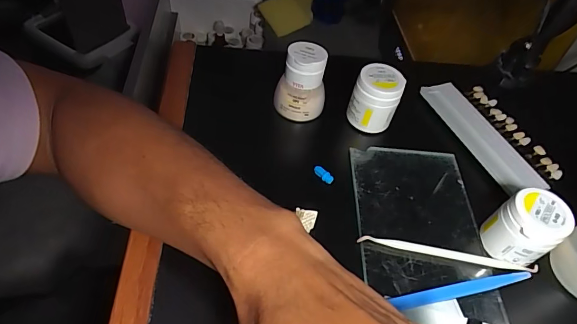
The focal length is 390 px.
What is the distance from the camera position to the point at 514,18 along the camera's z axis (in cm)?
66.3

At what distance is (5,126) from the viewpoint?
0.265 metres

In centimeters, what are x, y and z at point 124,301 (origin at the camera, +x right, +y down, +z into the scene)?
(-10.8, 9.2, 25.6)

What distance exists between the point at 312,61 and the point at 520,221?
0.204m

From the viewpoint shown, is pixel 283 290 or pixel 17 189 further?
pixel 17 189

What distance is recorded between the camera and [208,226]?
0.701 feet

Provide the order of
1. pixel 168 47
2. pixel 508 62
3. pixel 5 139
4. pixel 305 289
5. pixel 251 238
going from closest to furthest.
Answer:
pixel 305 289
pixel 251 238
pixel 5 139
pixel 508 62
pixel 168 47

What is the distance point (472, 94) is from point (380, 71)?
141 mm

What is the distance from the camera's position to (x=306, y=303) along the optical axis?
0.176 m

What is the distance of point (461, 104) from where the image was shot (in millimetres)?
419

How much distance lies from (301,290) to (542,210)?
20.6 cm

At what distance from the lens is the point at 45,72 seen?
0.307 meters

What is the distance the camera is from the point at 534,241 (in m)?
0.279

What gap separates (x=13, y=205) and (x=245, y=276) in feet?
3.849

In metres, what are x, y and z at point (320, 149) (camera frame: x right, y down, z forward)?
(0.033, -0.013, 0.398)

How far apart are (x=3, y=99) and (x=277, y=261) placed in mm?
217

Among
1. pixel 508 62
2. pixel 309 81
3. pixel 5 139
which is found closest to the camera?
pixel 5 139

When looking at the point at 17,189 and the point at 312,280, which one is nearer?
the point at 312,280

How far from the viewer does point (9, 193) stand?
1.097m

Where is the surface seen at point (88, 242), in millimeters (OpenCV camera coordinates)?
(-568, 228, 1102)

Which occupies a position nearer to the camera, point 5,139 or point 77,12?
point 5,139

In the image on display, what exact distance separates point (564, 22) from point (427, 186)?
0.721ft

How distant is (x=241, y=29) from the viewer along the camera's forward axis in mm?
978
